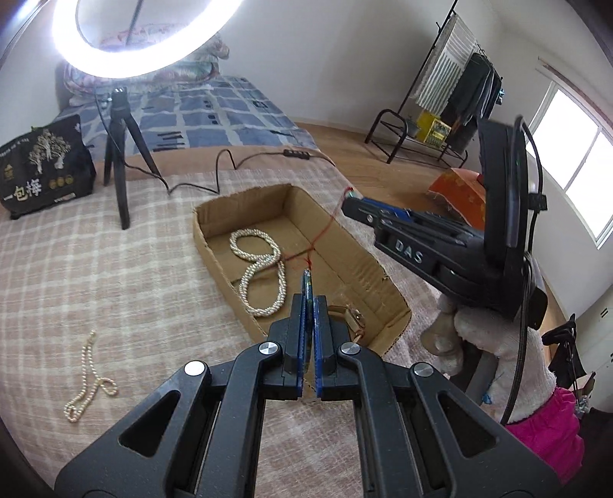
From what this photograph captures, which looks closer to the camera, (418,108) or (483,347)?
(483,347)

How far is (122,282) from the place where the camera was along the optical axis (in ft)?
0.732

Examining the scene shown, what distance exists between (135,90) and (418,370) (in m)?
1.156

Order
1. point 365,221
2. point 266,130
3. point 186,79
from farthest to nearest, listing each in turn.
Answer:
point 186,79, point 266,130, point 365,221

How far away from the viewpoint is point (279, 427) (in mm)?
185

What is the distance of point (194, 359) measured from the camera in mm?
205

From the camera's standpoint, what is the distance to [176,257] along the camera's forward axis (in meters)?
0.278

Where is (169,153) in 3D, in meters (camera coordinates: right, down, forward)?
(-0.292, -0.186, 0.415)

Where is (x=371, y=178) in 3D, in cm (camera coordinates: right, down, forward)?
(40.1, -39.5, 141.1)

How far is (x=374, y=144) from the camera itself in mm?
1943

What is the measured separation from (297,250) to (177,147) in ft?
1.293

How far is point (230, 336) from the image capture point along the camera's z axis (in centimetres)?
23.8

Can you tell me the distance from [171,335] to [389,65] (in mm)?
2251

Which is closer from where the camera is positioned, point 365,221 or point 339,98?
point 365,221

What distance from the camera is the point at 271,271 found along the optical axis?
30.9 cm

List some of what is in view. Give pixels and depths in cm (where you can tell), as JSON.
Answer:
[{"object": "twisted pearl necklace", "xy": [261, 264]}, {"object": "loose pearl strand", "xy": [88, 377]}, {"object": "checked blanket", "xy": [115, 291], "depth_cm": 21.2}]

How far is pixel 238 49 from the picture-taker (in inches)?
41.21

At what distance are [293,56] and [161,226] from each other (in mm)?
1548
